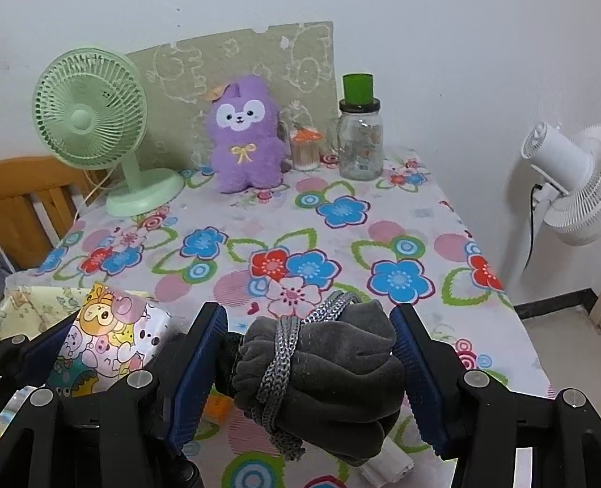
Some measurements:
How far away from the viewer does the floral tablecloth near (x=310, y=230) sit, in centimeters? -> about 52.1cm
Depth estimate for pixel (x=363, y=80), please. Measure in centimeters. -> about 53.0cm
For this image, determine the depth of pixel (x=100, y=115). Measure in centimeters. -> about 46.2cm
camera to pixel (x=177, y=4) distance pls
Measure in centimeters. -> about 54.5cm
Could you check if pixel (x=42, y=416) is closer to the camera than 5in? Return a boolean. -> true
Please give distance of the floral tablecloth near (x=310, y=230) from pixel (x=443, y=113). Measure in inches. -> about 17.2in
